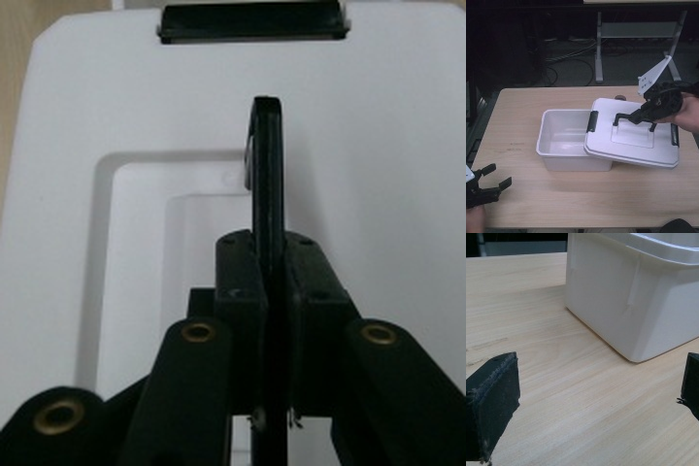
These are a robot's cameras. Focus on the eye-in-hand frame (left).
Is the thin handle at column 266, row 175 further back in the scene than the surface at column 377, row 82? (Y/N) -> N
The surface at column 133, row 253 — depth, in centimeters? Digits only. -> 14.3
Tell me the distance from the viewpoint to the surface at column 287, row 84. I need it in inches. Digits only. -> 6.4
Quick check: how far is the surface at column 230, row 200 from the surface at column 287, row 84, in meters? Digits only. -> 0.054
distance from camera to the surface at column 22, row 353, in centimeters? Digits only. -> 12.8
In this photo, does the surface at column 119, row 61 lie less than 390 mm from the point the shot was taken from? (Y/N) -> Y
